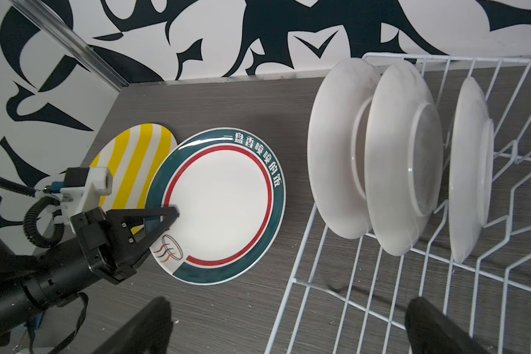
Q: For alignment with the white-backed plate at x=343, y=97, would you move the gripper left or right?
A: Should be right.
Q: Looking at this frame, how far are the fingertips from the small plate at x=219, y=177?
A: Looks like 29.8cm.
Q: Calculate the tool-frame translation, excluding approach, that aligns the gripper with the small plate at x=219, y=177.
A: It's 11.7cm left and 8.7cm down in the gripper's frame.
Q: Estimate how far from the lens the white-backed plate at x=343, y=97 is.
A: Close to 24.5cm.
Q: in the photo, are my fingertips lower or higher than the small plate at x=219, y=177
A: The fingertips are lower in the photo.
